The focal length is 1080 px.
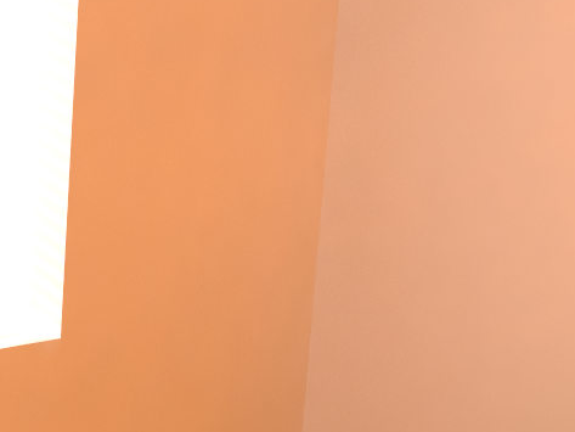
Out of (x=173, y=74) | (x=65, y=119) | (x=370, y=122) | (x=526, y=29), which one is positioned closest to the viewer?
(x=65, y=119)

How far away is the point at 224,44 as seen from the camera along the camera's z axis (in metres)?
2.84

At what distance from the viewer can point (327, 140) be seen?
132 inches

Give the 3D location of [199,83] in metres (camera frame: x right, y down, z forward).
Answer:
(-0.22, -0.34, 2.77)

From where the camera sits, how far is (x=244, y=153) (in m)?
2.98

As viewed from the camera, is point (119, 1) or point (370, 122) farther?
point (370, 122)

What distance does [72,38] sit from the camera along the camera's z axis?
2375mm

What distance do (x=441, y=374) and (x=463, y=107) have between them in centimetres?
77

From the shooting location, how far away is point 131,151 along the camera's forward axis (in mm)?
2569

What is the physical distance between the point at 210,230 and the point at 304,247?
50 centimetres

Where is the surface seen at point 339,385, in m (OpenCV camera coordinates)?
(0.16, 0.53, 3.35)

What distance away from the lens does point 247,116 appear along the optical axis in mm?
2968

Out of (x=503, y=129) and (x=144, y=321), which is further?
(x=503, y=129)

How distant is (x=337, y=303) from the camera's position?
11.0 feet

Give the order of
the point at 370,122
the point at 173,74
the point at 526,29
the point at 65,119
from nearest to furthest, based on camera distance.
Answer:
the point at 65,119, the point at 173,74, the point at 526,29, the point at 370,122

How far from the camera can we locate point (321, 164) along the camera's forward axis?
3.34 meters

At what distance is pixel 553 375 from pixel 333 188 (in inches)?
34.0

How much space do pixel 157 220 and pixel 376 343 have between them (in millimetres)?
926

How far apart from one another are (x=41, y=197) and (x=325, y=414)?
4.40 ft

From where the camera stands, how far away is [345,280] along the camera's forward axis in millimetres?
3331

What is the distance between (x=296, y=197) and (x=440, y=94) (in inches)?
20.2

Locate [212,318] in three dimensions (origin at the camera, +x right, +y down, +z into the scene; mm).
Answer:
(-206, 279, 2929)
